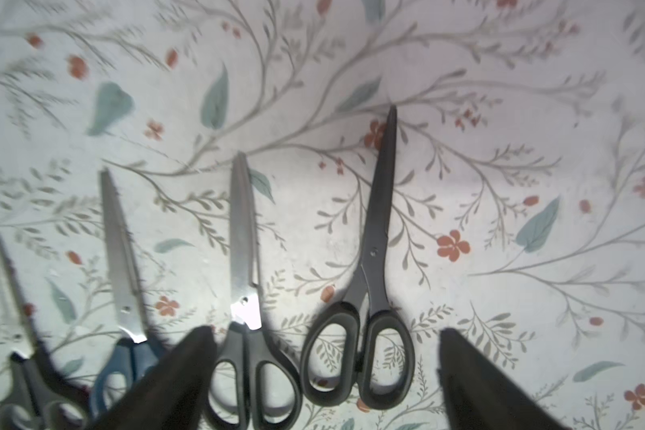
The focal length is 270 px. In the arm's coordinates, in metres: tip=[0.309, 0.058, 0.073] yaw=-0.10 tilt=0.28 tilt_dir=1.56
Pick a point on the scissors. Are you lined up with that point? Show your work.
Scissors: at (250, 351)
Going straight down, the gripper lands at: (327, 257)
Offset right in the picture ≈ -0.048 m
Offset up in the picture ≈ -0.055 m
Picture right, in the arm's axes = (cos(yaw), sin(yaw)) = (cos(-0.10), sin(-0.10)) = (0.995, -0.100)
Picture up, in the arm's axes = (-sin(yaw), cos(yaw)) = (0.100, 0.995)
Move = offset right × picture right + offset up × picture up = -0.048 × (0.995, -0.100) + (-0.055) × (0.100, 0.995) = (-0.053, -0.050) m
New position = tip + move = (0.309, 0.058) + (-0.053, -0.050) = (0.256, 0.008) m
Distance to move = √((-0.053)² + (-0.050)²) = 0.073 m
Lined up (within 0.02 m)? 0.073 ≥ 0.02, so no
